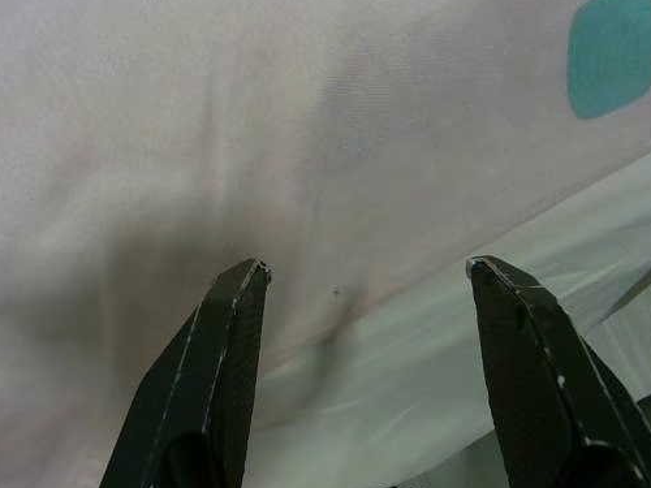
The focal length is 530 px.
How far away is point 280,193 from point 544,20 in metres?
0.093

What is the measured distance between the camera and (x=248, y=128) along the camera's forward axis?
5.05 inches

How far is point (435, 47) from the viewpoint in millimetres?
139

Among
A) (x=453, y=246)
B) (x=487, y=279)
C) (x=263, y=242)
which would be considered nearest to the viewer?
(x=487, y=279)

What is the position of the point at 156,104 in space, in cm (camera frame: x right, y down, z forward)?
(-3.9, -3.2, 12.0)

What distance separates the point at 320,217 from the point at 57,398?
0.284 ft

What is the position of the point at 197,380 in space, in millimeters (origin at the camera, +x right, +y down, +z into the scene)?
(-18, 19, 75)

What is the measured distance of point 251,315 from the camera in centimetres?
10.1

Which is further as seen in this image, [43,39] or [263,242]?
[263,242]

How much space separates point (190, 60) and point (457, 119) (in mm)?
79

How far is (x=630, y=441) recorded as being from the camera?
2.66 inches

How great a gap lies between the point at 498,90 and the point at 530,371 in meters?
0.100

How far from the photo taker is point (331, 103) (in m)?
0.133

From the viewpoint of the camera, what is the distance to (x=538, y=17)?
148 millimetres

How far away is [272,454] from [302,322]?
0.420ft

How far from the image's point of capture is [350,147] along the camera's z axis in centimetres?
14.2

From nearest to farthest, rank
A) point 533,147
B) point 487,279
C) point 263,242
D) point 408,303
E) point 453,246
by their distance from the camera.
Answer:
1. point 487,279
2. point 263,242
3. point 533,147
4. point 453,246
5. point 408,303

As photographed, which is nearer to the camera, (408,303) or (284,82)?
(284,82)

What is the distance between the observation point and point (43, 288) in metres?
0.126

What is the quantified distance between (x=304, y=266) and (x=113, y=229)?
5.9 cm

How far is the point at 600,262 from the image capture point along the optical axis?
0.885 feet

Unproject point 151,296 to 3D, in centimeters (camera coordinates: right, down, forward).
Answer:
(-4.6, 1.4, 14.1)
